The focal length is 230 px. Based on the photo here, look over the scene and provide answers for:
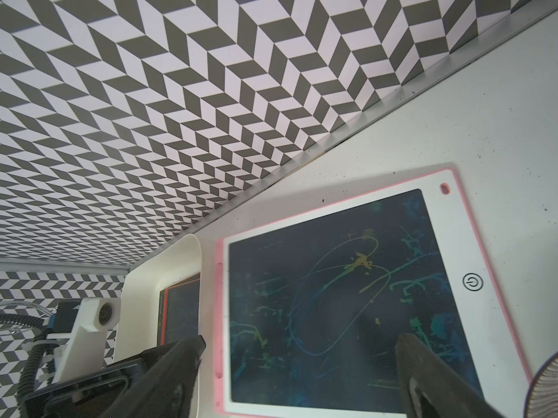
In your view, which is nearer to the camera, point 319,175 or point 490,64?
point 490,64

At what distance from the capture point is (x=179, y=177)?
0.40 m

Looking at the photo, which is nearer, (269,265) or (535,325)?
(535,325)

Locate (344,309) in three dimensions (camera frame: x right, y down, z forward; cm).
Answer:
(6.9, 10.0, 24.7)

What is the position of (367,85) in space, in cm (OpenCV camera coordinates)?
(10.3, -13.3, 27.8)

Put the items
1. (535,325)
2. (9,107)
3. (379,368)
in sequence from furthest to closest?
(9,107) → (379,368) → (535,325)

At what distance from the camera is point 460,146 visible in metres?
0.22

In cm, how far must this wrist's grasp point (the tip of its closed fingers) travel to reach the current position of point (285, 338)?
21.3

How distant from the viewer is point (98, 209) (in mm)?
471

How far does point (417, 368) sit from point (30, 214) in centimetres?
66.8

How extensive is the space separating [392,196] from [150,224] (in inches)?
20.38

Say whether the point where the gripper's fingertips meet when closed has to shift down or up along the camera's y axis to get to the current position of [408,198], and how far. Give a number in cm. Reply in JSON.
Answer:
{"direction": "up", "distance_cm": 6.3}

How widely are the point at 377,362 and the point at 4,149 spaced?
1.679 feet

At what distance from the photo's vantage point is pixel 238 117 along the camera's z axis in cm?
30.1

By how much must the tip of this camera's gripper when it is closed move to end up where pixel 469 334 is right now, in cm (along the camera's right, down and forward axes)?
(14.8, 3.7, 8.7)

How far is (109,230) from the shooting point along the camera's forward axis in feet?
1.82

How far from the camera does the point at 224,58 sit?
23.8 cm

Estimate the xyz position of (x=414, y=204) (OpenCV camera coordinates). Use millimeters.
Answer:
(131, -4, 230)

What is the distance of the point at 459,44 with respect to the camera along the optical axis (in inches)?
9.66

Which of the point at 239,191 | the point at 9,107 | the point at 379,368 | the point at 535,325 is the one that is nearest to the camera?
the point at 535,325

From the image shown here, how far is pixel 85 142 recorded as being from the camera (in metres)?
0.31

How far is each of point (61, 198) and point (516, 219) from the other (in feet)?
2.07

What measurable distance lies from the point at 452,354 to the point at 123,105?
1.292 feet

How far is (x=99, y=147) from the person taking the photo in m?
0.32

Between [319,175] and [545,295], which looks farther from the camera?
[319,175]

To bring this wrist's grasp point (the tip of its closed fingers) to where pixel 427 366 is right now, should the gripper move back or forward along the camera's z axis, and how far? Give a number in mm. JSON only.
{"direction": "back", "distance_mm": 24}

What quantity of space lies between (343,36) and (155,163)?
0.30m
